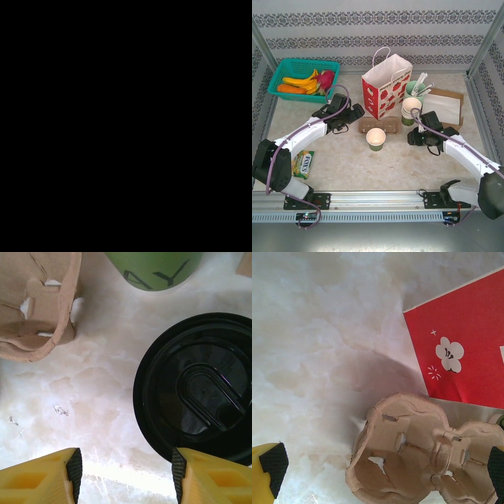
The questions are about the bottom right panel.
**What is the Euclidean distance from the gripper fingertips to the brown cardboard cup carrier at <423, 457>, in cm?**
14.4 cm

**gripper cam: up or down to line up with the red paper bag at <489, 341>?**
up

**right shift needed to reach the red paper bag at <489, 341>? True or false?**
true

